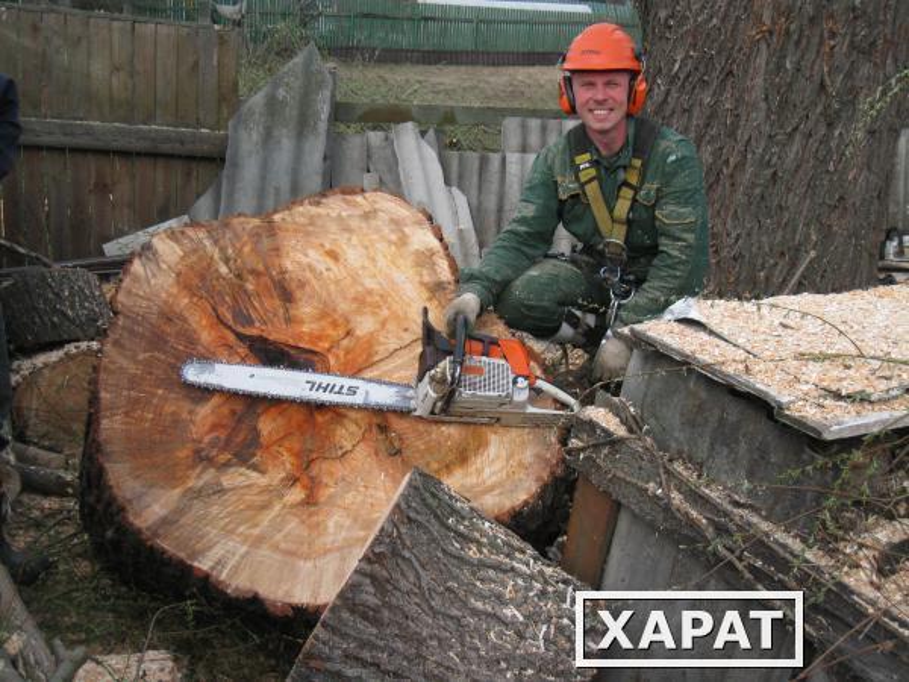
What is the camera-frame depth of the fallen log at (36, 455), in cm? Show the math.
Edge pixels: (12, 450), (68, 465)
True size parallel to the image plane ≈ 22.5 cm
Size in pixels = √((68 − 12)² + (465 − 450)²) = 58 px
Focal length ≈ 980 px
Distance = focal length × true size ÷ size in pixels = 980 × 22.5 ÷ 58 = 380.2 cm
